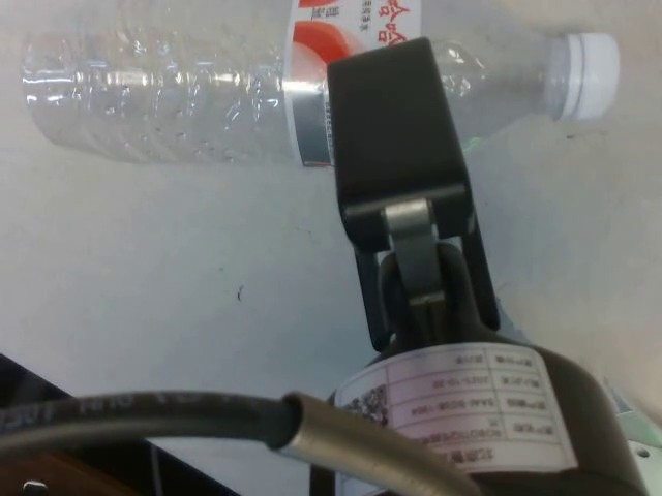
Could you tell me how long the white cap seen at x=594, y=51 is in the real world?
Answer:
around 3.2 cm
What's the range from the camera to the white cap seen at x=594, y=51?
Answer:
around 23.3 cm
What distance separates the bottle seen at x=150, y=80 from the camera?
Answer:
around 23.7 cm
